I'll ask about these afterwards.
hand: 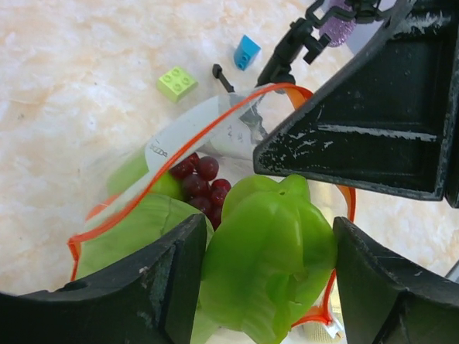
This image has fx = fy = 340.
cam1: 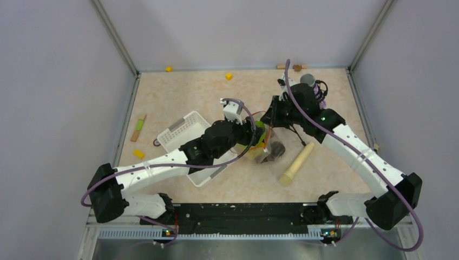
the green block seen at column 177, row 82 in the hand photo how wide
roughly 4.3cm

